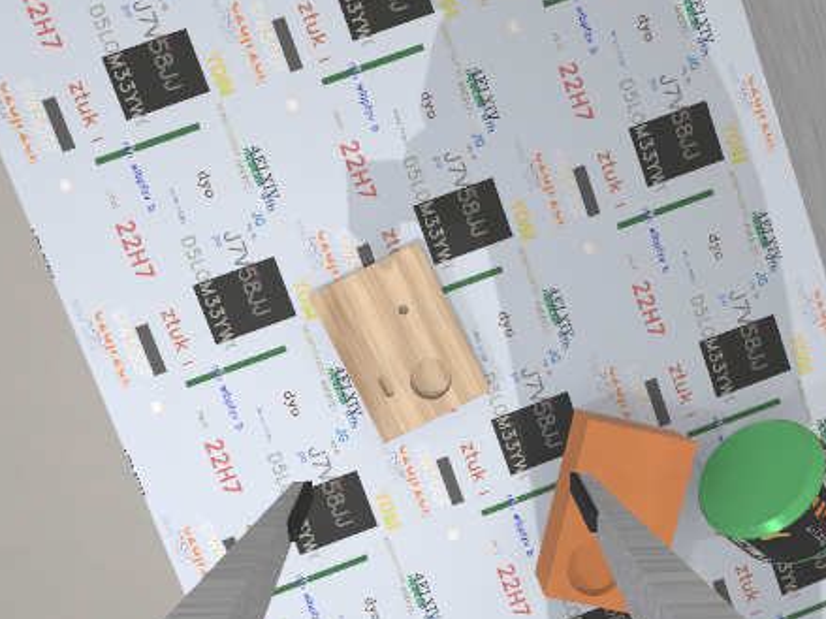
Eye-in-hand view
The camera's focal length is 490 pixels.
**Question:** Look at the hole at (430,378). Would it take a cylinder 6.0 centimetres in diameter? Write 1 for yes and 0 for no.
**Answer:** 0

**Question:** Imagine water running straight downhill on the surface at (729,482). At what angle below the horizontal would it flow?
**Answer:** approximately 90°

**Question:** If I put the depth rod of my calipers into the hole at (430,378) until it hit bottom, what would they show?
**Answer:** approximately 0.9 centimetres

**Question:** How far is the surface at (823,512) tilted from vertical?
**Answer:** approximately 88°

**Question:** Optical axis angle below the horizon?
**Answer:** approximately 87°

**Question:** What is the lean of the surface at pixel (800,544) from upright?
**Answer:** approximately 62°

